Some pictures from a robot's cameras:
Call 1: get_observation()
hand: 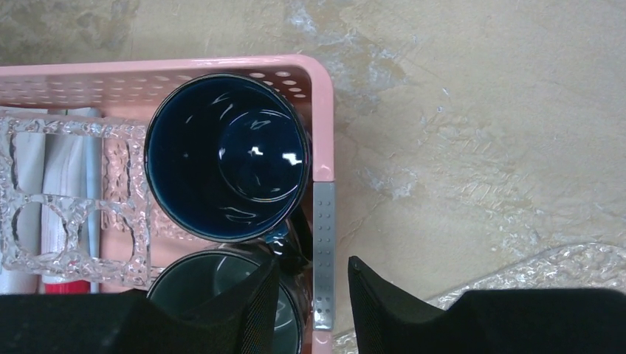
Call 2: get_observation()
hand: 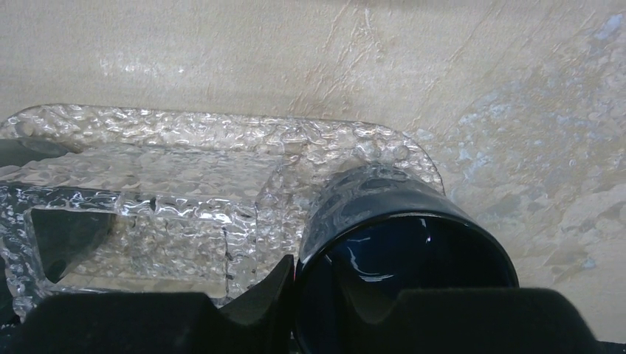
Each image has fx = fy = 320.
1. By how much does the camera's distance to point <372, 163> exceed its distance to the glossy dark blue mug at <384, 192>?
2.5 inches
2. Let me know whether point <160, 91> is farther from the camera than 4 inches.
yes
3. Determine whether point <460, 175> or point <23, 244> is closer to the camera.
point <23, 244>
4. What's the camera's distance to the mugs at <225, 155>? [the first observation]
9.1 inches
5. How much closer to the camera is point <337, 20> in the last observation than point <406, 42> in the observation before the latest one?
2.2 inches
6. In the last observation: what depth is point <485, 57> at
7.1 inches
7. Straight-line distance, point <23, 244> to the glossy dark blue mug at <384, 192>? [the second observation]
5.7 inches
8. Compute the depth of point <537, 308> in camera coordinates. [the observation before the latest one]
1.3 inches
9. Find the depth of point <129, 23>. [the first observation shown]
10.4 inches
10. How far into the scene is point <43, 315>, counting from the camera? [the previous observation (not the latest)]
1.3 inches
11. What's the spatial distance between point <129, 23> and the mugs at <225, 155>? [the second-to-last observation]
5.9 inches
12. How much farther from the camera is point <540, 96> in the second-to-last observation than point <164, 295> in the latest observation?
7.4 inches
